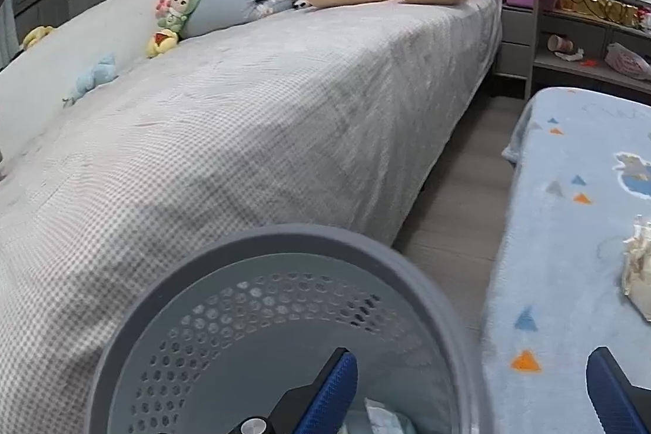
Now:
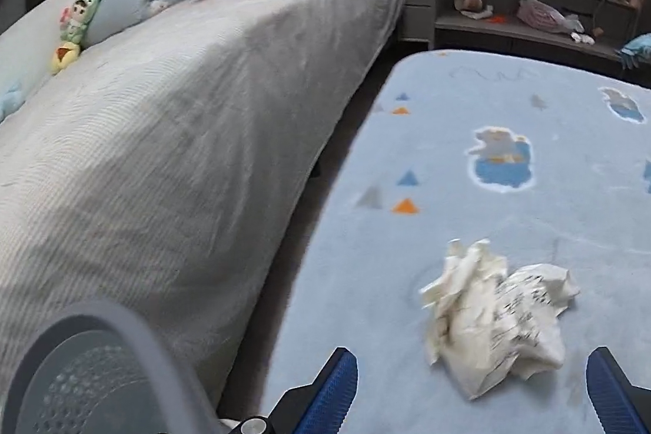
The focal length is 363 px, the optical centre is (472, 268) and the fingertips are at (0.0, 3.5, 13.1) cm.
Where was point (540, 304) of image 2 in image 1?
out of view
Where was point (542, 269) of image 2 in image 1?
out of view
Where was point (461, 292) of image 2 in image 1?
out of view
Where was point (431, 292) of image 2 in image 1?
[627, 245]
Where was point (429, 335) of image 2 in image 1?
[620, 278]
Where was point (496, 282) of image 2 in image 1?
out of view
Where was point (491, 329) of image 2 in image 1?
out of view
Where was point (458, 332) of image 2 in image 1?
[648, 270]
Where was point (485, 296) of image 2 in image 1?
out of view
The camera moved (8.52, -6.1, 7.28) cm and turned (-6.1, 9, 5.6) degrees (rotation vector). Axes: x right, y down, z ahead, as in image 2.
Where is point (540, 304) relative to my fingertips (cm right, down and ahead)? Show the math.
Match in image 1: out of view, so can't triangulate
Depth ≈ 16.3 cm
Right of the camera = (x − centre x) × depth / focal length = (540 − 472) × 16.3 / 363 = 3.1 cm
Down from the camera = (y − centre y) × depth / focal length = (304 − 268) × 16.3 / 363 = 1.6 cm
Offset = (right, down, depth) − fingertips = (3.1, 1.6, 16.3) − (0.0, 3.5, 13.1) = (3.1, -1.9, 3.2) cm
Is that point where the fingertips would close? no
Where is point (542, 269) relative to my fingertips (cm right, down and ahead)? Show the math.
Match in image 1: out of view, so can't triangulate
Depth ≈ 18.4 cm
Right of the camera = (x − centre x) × depth / focal length = (542 − 472) × 18.4 / 363 = 3.5 cm
Down from the camera = (y − centre y) × depth / focal length = (269 − 268) × 18.4 / 363 = 0.1 cm
Offset = (right, down, depth) − fingertips = (3.5, 0.1, 18.4) − (0.0, 3.5, 13.1) = (3.5, -3.4, 5.3) cm
Is that point where the fingertips would close? no
